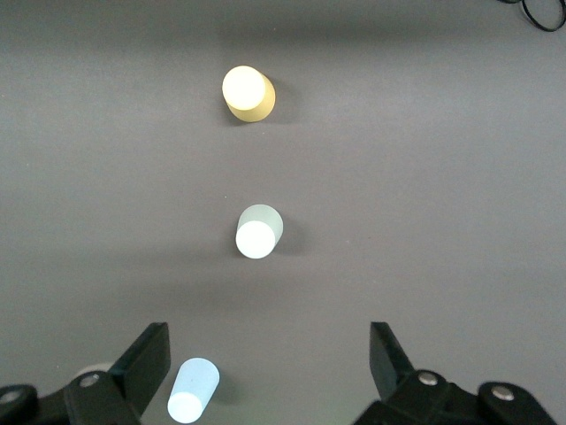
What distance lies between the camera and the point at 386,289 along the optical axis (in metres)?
0.59

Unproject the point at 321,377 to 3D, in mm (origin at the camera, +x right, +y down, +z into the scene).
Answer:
(66, 300, 625)

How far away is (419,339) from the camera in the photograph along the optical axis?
60.7 centimetres

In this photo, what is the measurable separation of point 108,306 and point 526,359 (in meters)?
0.76

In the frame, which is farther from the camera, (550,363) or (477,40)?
(550,363)

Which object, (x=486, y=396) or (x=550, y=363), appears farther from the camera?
(x=550, y=363)

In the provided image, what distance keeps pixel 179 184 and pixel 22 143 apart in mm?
267

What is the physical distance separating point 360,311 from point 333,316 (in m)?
0.05

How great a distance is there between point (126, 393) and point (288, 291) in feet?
1.61

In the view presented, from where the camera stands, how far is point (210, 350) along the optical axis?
0.62 metres

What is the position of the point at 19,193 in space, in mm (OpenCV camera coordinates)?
(-450, -34, 572)

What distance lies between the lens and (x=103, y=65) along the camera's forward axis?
53.1 cm

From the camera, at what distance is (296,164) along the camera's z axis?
55.3 centimetres

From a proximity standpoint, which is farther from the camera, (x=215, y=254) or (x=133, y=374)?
(x=215, y=254)

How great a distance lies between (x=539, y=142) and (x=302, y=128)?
0.38m

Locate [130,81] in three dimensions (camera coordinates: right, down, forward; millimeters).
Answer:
(-244, -209, 535)

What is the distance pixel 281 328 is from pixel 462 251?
1.112ft

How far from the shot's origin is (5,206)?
1.895ft

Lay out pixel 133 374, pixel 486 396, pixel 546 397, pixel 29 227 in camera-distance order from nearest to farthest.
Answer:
pixel 486 396, pixel 133 374, pixel 29 227, pixel 546 397

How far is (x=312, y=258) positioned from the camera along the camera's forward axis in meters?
0.58

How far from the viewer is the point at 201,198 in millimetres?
567

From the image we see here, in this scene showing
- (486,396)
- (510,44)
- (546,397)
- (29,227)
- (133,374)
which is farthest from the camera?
(546,397)

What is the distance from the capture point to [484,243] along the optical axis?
0.57 metres
